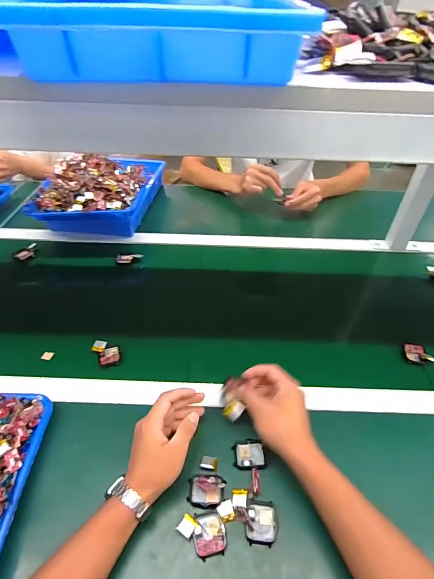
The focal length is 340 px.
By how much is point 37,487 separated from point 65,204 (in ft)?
1.813

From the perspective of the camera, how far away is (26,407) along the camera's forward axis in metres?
0.460

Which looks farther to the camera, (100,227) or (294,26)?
(100,227)

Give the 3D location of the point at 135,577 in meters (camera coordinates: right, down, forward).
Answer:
(-0.090, 0.317, 0.349)

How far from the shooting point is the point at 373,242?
83.0 centimetres

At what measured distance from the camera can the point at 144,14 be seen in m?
0.229

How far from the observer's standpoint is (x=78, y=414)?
490mm

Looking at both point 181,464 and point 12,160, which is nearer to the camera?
point 181,464

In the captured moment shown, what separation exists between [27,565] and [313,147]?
128.5 centimetres

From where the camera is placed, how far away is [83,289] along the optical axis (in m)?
1.221

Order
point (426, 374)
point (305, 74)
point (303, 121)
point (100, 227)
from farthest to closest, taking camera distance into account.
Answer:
1. point (303, 121)
2. point (100, 227)
3. point (426, 374)
4. point (305, 74)

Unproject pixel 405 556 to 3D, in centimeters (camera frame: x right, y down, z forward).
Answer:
(17.9, 25.4, 30.3)

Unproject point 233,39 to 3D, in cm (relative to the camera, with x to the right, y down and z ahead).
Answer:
(1.1, -16.8, 23.8)

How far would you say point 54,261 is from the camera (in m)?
0.795

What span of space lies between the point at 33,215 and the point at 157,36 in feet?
1.958

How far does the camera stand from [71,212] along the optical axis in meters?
0.735

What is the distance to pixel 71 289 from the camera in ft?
3.967

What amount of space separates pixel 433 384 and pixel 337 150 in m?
0.885

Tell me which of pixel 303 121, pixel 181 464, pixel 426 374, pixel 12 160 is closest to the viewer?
pixel 181 464

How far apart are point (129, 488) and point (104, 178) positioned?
2.147 ft

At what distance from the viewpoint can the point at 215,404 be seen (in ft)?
1.565

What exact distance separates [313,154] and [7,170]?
96.9 centimetres

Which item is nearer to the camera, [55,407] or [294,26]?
[294,26]
